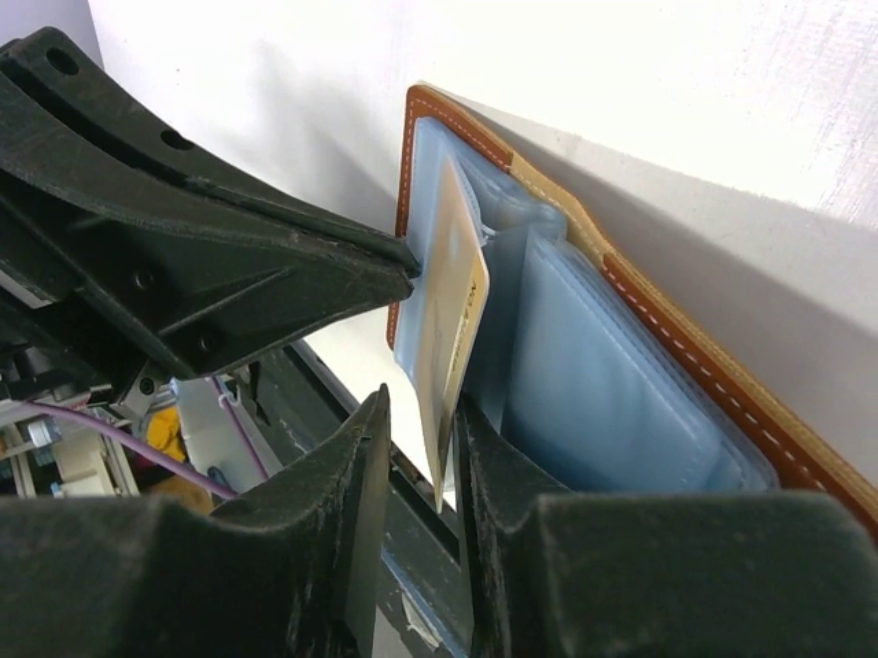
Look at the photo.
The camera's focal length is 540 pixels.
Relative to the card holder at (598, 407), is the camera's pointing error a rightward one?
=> no
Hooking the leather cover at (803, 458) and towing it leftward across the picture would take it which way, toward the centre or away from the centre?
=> toward the centre
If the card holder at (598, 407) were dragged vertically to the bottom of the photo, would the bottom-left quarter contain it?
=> no
